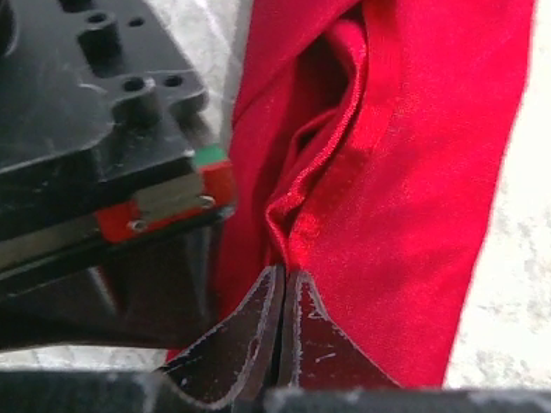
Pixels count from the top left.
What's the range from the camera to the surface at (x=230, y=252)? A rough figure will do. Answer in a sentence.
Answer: Relative to the camera, the surface at (x=230, y=252) sits at a depth of 145 mm.
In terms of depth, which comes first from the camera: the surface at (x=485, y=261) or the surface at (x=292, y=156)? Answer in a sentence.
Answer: Of the surface at (x=485, y=261) and the surface at (x=292, y=156), the camera is closer to the surface at (x=292, y=156).
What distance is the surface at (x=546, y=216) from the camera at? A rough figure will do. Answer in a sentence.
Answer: The estimated depth of the surface at (x=546, y=216) from the camera is 182 mm.
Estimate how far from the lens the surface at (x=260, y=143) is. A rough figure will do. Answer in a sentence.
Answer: From where the picture was taken, the surface at (x=260, y=143) is about 144 mm away.
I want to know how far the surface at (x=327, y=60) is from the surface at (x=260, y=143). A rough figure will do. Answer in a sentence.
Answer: The distance separating the surface at (x=327, y=60) and the surface at (x=260, y=143) is roughly 28 mm.
